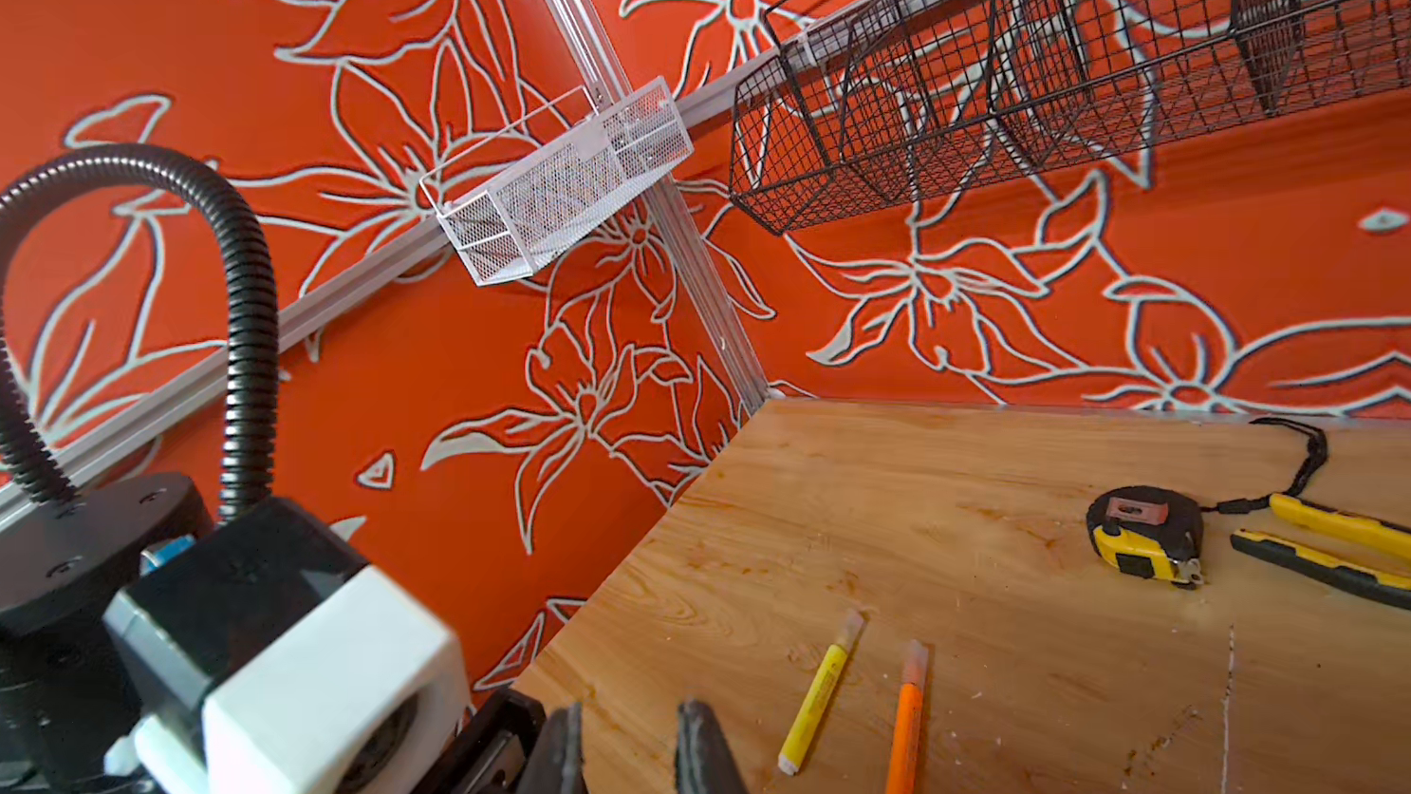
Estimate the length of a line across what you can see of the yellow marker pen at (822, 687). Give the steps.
Actual span: about 13.7 cm
Endpoints: (784, 772), (858, 610)
Span in the image = sqrt((858 - 784)^2 + (772 - 610)^2) = 178 px
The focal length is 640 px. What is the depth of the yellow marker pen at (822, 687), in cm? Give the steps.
Distance from the camera = focal length * actual span / span in the image = 640 * 13.7 / 178 = 49.3 cm
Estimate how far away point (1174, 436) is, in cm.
52.6
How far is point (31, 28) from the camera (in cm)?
52.0
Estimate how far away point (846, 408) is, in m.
0.803
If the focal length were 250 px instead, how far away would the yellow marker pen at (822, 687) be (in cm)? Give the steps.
Distance from the camera = focal length * actual span / span in the image = 250 * 13.7 / 178 = 19.2 cm
